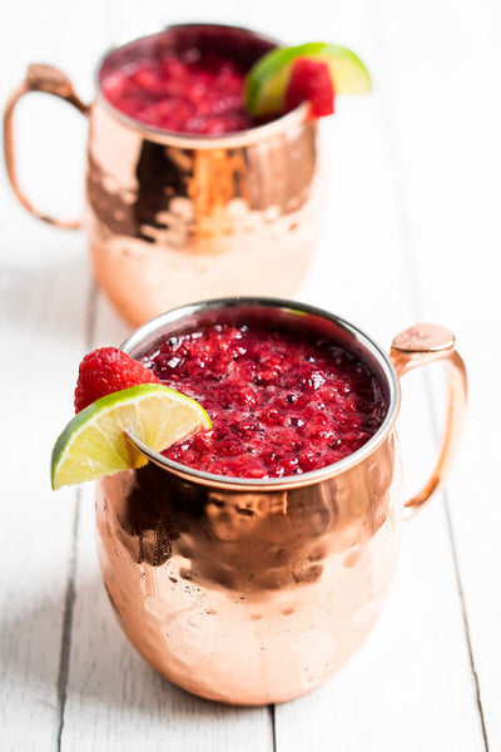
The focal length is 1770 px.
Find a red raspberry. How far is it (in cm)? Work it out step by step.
Position in the image: (108, 375)
Endpoints: (77, 385), (142, 365)
Apparent size = √((142 - 77)² + (385 - 365)²) = 68 px
Real size ≈ 2.0 cm
Depth = focal length · real size / apparent size = 1770 · 2.0 / 68 = 52.1 cm
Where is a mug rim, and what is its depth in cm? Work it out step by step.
Position in the image: (288, 479)
Endpoints: (120, 349), (391, 426)
Apparent size = √((391 - 120)² + (426 - 349)²) = 282 px
Real size ≈ 8.0 cm
Depth = focal length · real size / apparent size = 1770 · 8.0 / 282 = 50.2 cm
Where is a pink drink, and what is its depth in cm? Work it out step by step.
Position in the image: (271, 399)
Endpoints: (148, 366), (381, 419)
Apparent size = √((381 - 148)² + (419 - 366)²) = 239 px
Real size ≈ 7.3 cm
Depth = focal length · real size / apparent size = 1770 · 7.3 / 239 = 54.1 cm
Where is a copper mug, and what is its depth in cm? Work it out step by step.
Position in the image: (266, 539)
Endpoints: (168, 678), (420, 325)
Apparent size = √((420 - 168)² + (678 - 325)²) = 434 px
Real size ≈ 12.5 cm
Depth = focal length · real size / apparent size = 1770 · 12.5 / 434 = 51.0 cm
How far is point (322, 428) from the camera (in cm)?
52.4
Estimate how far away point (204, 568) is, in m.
0.503
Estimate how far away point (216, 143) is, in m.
0.651
